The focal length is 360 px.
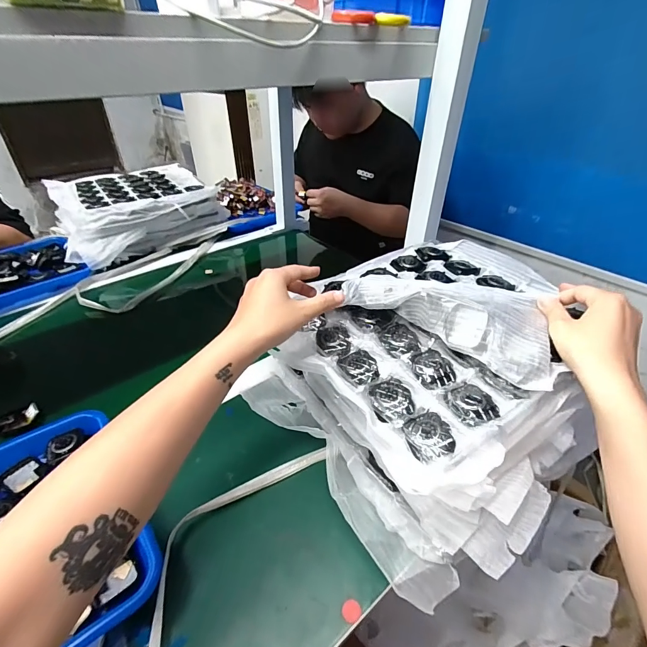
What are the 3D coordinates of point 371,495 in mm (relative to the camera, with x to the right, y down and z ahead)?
(50, 179, 379)

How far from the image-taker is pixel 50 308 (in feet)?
2.32

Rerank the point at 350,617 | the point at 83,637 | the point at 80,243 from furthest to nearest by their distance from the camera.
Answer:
1. the point at 80,243
2. the point at 350,617
3. the point at 83,637

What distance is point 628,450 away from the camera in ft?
0.94

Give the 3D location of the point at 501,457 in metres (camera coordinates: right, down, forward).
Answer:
(0.145, 0.109, 0.296)

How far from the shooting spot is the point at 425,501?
1.118ft

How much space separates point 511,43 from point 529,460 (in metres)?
1.03

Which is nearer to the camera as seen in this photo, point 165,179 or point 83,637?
point 83,637

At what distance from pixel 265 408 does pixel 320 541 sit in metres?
0.17

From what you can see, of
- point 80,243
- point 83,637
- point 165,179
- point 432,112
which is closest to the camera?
point 83,637

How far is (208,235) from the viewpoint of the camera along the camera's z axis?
3.045 feet

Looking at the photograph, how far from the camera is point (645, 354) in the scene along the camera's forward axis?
96.6cm

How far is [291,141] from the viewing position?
2.829 feet

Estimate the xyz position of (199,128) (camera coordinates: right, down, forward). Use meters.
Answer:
(-0.680, -1.069, 1.986)

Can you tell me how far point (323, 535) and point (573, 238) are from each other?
1.04 metres

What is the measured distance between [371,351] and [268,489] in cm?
18.9

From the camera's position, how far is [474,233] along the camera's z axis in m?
1.17

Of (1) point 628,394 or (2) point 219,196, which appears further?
(2) point 219,196

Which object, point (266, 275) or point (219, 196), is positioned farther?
point (219, 196)

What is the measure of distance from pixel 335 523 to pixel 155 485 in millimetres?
207

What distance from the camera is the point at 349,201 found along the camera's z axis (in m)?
1.05

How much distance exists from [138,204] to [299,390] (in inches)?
24.58

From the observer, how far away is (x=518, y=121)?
38.85 inches
